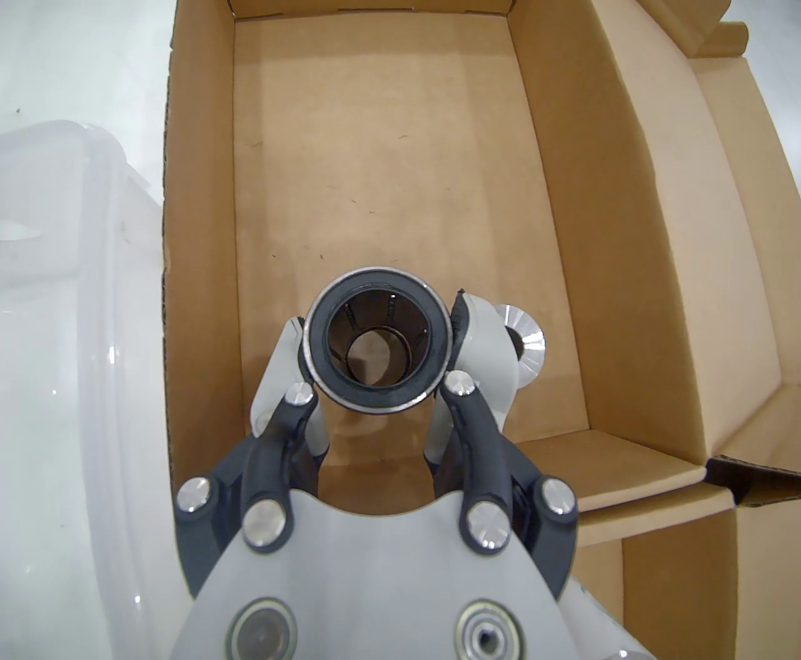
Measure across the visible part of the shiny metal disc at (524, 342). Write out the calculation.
True span ≈ 3.3 cm
Edge pixels: (515, 307), (535, 378)
Apparent span = √((535 − 515)² + (378 − 307)²) = 74 px
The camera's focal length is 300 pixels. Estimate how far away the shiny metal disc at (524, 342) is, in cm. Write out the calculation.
Depth = focal length × true span ÷ apparent span = 300 × 3.3 ÷ 74 = 13.4 cm
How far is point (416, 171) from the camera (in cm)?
19.3
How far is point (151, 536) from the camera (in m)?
0.158
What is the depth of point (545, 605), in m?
0.047
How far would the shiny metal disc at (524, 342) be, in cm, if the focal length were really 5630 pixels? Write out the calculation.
Depth = focal length × true span ÷ apparent span = 5630 × 3.3 ÷ 74 = 251.1 cm
